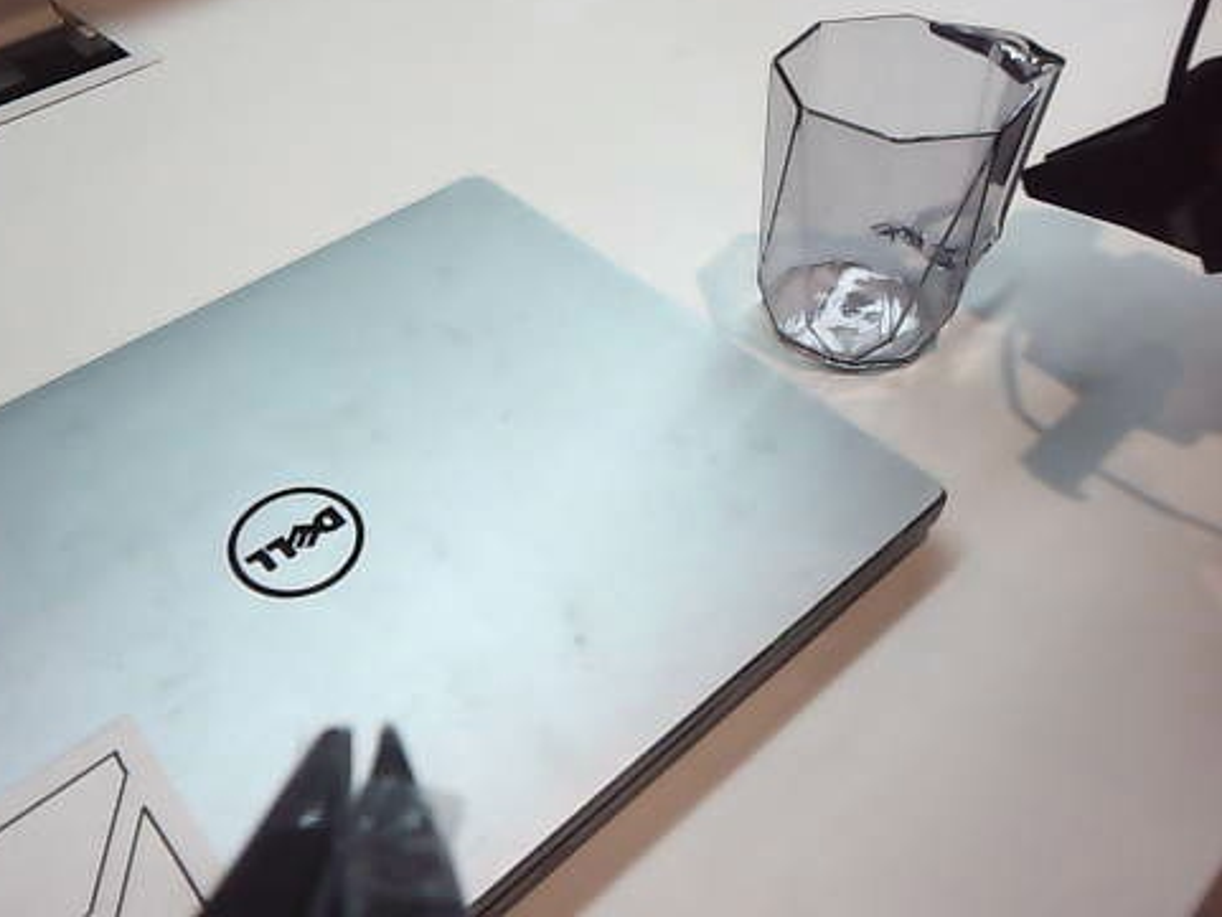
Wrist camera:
[request] If someone pokes the left side of the cup from the camera's perspective, does it slide closer or farther with respect to the round Dell logo?
[reply] Farther.
[request] If you need the longer item, which of the round Dell logo or the cup should you not choose?
[reply] The round Dell logo.
[request] Which item needs only a narrow doorway for the arm to carry it through, the round Dell logo or the cup?
[reply] The round Dell logo.
[request] Moving the round Dell logo which way, left or right, would make it less off-centre in the picture?
[reply] Right.
[request] If the cup and the laptop were packed in a box in reverse order from how the photo shows them, which side would the cup be on, left or right?
[reply] Left.
